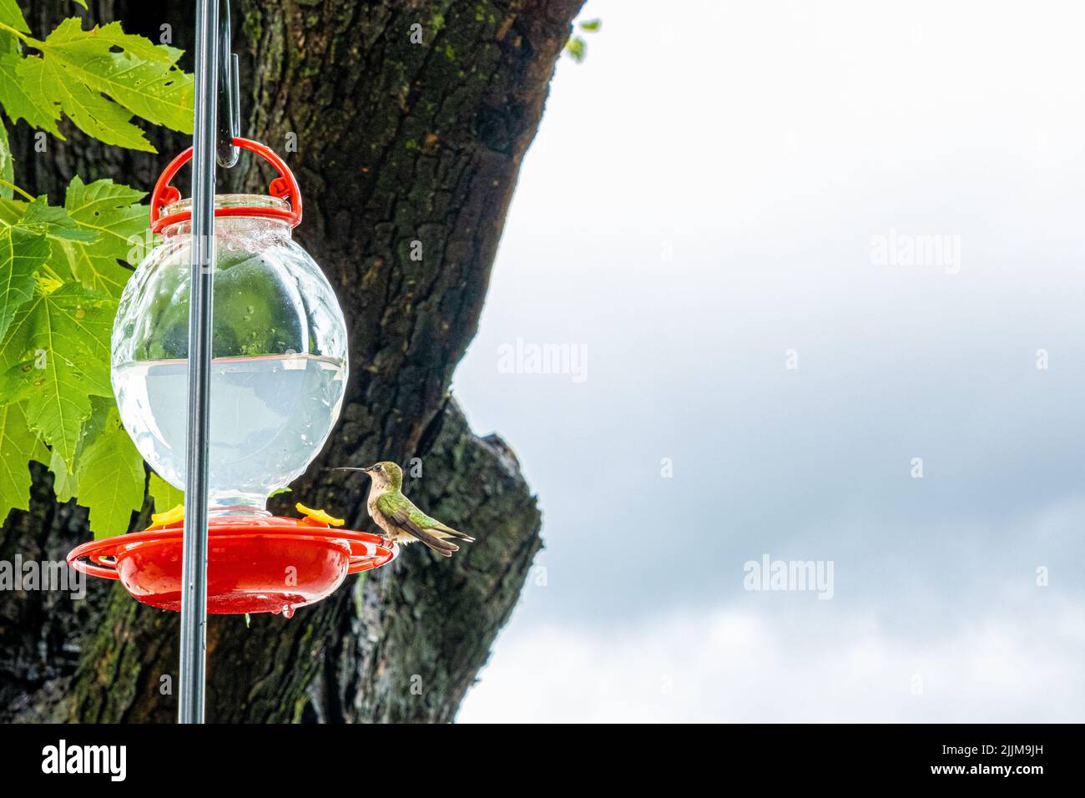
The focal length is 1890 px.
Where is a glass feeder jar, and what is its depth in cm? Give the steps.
Location: (245, 344)
Edge pixels: (235, 513), (239, 139)
Size in the image = √((239 - 235)² + (513 - 139)²) = 374 px
Physical size ≈ 20.6 cm
Depth = focal length × physical size / size in the image = 1890 × 20.6 / 374 = 104.1 cm
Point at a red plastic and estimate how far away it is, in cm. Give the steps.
Location: (239, 562)
Edge pixels: (71, 565), (396, 555)
Size in the image = √((396 - 71)² + (565 - 555)²) = 325 px
Physical size ≈ 15.6 cm
Depth = focal length × physical size / size in the image = 1890 × 15.6 / 325 = 90.7 cm
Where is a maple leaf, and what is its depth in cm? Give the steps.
Location: (108, 231)
Edge pixels: (89, 287), (111, 180)
Size in the image = √((111 - 89)² + (287 - 180)²) = 109 px
Physical size ≈ 6.3 cm
Depth = focal length × physical size / size in the image = 1890 × 6.3 / 109 = 109.2 cm
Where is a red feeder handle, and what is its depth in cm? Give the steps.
Location: (274, 189)
Edge pixels: (151, 198), (296, 184)
Size in the image = √((296 - 151)² + (198 - 184)²) = 146 px
Physical size ≈ 7.7 cm
Depth = focal length × physical size / size in the image = 1890 × 7.7 / 146 = 99.7 cm
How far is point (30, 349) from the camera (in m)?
0.986
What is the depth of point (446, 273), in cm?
137.4
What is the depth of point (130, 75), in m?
1.064
